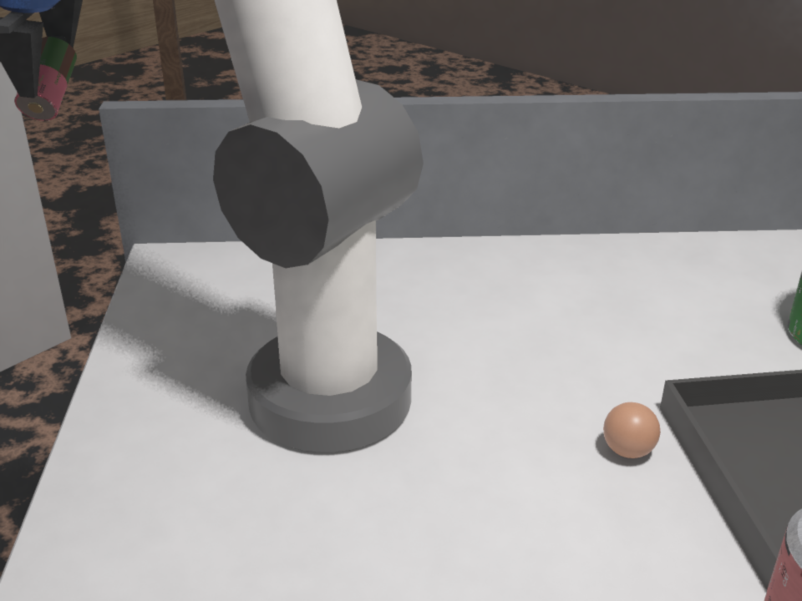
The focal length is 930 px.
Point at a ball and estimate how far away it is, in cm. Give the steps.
Pixel: (631, 430)
Edges: (603, 430), (660, 430)
Size in the image = 660 - 603 = 57 px
Actual size ~ 3.9 cm
Distance = focal length * actual size / size in the image = 930 * 3.9 / 57 = 63.6 cm
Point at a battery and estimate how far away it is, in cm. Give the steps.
Pixel: (49, 80)
Edges: (31, 117), (62, 40)
Size in the image = sqrt((62 - 31)**2 + (117 - 40)**2) = 83 px
Actual size ~ 6.8 cm
Distance = focal length * actual size / size in the image = 930 * 6.8 / 83 = 76.2 cm
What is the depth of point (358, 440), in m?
0.67
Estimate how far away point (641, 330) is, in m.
0.81
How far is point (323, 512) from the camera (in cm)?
62.1
